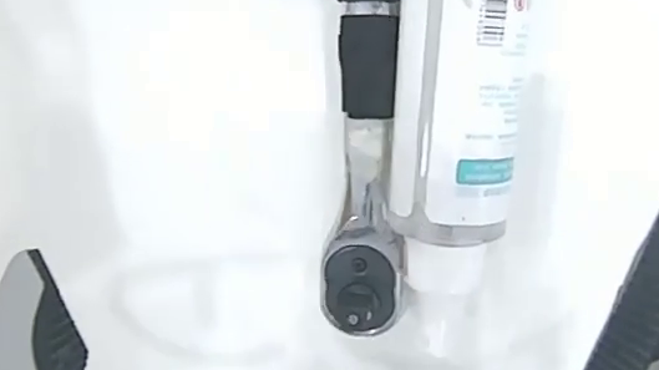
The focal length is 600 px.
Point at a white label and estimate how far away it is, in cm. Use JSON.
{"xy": [485, 24], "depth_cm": 16.4}
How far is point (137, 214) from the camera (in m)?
0.249
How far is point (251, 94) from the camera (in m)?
0.227
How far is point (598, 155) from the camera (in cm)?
21.3
